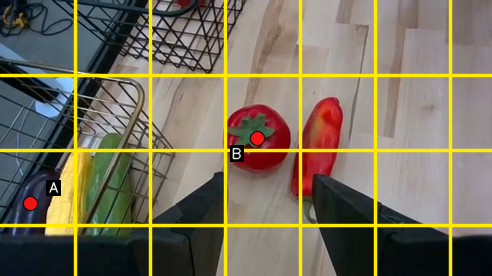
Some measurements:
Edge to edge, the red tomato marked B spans 2.5 in.
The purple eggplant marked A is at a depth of 10.7 in.
